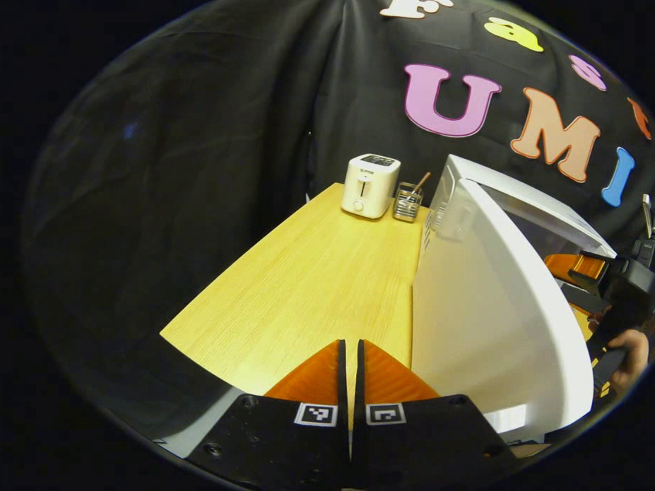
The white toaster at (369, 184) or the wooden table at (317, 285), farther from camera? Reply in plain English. That's the white toaster.
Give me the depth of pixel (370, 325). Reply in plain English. 32.5 cm or so.
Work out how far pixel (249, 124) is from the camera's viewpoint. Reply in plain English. Roughly 46.9 cm from the viewpoint.
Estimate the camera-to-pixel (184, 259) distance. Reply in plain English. Around 45.9 cm.
